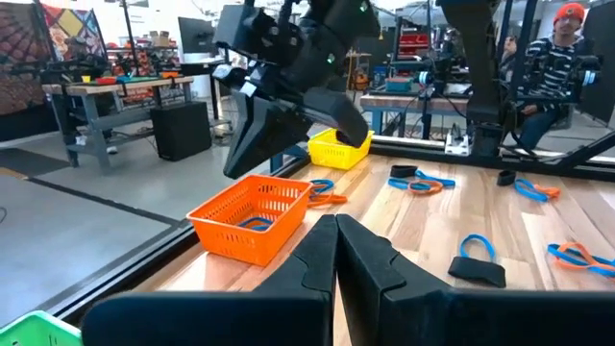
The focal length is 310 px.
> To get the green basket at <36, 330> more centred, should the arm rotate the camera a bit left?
yes
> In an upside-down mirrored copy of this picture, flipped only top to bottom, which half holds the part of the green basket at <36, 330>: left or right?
left
